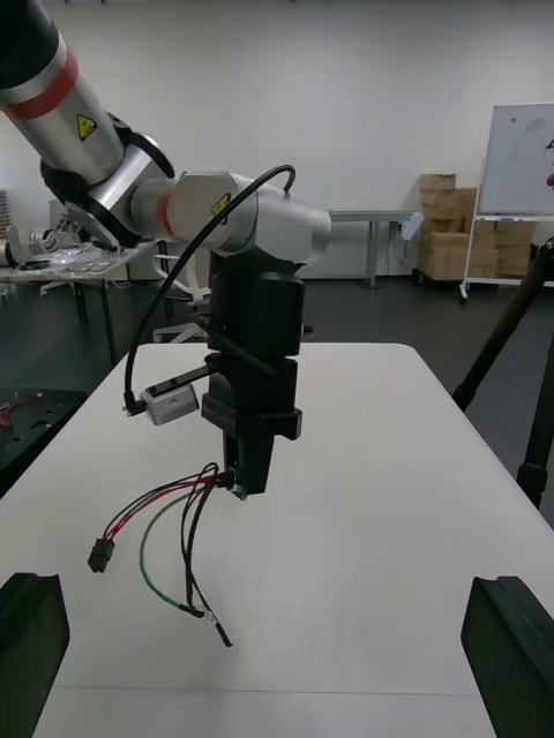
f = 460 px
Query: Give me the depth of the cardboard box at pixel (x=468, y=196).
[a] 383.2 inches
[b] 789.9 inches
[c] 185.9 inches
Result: c
